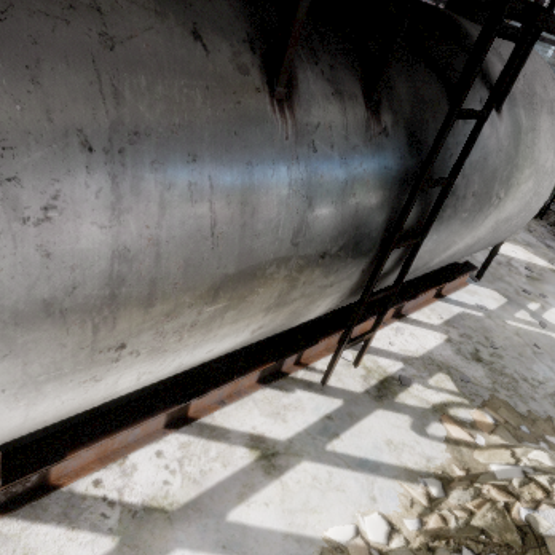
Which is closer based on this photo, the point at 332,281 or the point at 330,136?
the point at 330,136

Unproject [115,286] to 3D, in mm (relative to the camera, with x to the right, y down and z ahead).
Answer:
(-826, 55, 2642)

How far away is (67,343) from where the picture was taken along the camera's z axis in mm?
2599

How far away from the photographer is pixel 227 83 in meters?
2.96

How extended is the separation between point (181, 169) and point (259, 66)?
0.90 meters

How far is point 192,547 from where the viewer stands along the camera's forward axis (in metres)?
3.78

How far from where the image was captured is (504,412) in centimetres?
628

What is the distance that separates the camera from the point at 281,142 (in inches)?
129

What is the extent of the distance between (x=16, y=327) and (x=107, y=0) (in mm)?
1594

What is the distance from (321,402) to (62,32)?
14.0 feet

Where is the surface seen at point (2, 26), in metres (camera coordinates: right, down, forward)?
(-1.10, -1.00, 2.15)

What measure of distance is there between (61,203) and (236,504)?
9.83ft

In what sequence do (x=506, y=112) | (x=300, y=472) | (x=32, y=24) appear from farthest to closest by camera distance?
(x=506, y=112) → (x=300, y=472) → (x=32, y=24)

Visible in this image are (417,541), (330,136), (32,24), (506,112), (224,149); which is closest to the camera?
(32,24)

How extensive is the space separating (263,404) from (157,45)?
143 inches

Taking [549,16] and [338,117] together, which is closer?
[338,117]

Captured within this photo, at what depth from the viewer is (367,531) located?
14.1 ft

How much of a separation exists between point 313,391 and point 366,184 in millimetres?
2586

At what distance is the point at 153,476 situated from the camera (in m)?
4.20

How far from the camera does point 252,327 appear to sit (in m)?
4.00

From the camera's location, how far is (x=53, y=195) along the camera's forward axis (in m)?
2.28

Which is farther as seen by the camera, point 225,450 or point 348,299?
point 348,299

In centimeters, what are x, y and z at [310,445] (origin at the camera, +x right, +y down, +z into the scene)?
(33, 168, 496)
